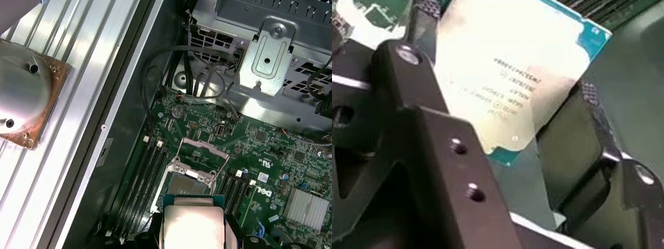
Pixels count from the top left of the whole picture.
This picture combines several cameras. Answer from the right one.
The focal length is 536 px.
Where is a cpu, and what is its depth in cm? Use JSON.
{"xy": [527, 60], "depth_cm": 14.3}
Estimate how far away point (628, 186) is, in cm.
11.1
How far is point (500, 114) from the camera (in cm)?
15.0
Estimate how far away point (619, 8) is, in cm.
29.2
